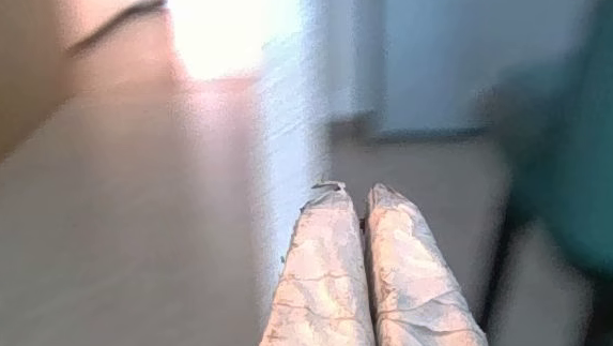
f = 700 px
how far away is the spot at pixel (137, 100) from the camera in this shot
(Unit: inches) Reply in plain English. From the lens, the spot at pixel (137, 100) is about 103.9 in away.
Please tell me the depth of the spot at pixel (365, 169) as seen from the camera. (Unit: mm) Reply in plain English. From the viewpoint of this photo, the spot at pixel (365, 169) is 2041 mm away.
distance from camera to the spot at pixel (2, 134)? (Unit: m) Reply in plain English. The spot at pixel (2, 134) appears at a camera distance of 2.207 m.
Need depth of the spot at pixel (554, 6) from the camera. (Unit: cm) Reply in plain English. In camera coordinates, the spot at pixel (554, 6) has a depth of 208.3 cm.
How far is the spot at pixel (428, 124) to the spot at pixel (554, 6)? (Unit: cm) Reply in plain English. The estimated distance from the spot at pixel (554, 6) to the spot at pixel (428, 124) is 49.3 cm.
